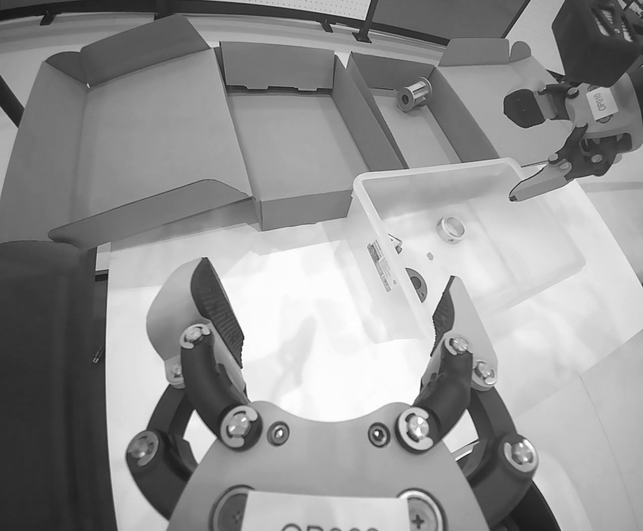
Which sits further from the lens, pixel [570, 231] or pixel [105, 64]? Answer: Pixel [570, 231]
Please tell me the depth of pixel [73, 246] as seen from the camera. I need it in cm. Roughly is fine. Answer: 23 centimetres
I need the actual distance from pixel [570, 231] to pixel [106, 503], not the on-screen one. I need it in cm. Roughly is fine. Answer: 85 centimetres
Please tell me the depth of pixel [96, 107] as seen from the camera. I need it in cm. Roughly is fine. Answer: 34 centimetres
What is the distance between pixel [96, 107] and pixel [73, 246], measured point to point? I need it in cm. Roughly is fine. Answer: 26 centimetres
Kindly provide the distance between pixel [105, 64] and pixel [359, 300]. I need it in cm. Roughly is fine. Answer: 53 centimetres
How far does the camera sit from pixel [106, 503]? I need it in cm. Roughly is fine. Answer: 20 centimetres
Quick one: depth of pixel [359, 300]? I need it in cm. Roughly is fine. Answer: 32 centimetres
